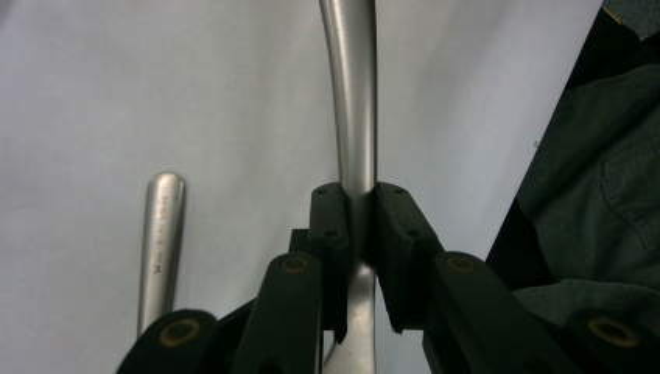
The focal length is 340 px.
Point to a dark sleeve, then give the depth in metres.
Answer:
[600,195], 0.227 metres

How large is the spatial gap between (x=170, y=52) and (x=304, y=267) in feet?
0.356

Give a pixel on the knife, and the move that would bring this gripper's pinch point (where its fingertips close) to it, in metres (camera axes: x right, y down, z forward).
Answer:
(354, 100), offset (-0.004, -0.029, -0.029)

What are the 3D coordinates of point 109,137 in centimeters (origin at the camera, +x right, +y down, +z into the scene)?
(-8.3, -1.9, 12.7)

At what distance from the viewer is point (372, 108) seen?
8.6 centimetres

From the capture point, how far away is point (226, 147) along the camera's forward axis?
0.448ft

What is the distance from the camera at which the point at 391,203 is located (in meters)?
0.086

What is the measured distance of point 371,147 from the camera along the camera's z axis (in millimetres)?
87

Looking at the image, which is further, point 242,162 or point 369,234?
point 242,162

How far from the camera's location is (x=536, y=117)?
0.168 m

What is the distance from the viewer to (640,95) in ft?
0.781

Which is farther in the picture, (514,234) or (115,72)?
(514,234)

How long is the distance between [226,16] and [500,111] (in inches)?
5.17

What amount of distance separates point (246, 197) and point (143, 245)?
43 millimetres

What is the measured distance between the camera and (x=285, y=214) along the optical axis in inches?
5.66

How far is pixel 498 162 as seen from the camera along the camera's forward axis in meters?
0.165

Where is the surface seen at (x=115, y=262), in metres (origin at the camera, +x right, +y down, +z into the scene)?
(-0.083, 0.029, 0.130)

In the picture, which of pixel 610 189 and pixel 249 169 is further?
pixel 610 189
